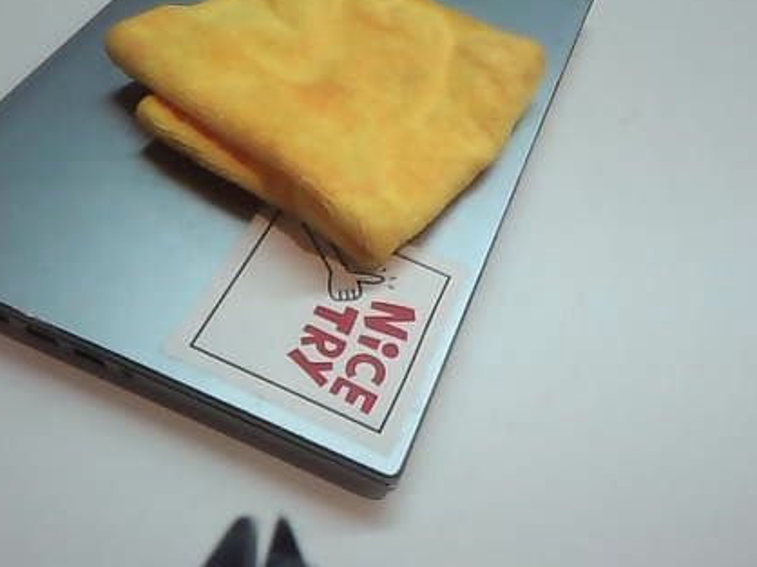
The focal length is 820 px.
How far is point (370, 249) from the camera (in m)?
0.32
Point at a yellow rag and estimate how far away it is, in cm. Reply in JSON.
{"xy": [337, 93], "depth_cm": 36.5}
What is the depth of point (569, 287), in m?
0.36
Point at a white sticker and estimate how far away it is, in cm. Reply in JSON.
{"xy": [328, 317], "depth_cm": 31.6}
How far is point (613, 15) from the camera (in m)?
0.51
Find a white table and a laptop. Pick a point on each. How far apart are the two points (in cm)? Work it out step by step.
White table: at (690, 384), depth ≈ 33.4 cm
Laptop: at (22, 192), depth ≈ 34.2 cm
Difference across the image ≈ 28.4 cm
Depth difference = 34.2 - 33.4 = 0.8 cm
Total distance = √(difference across the image² + depth difference²) = √(28.4² + 0.8²) = 28.4 cm
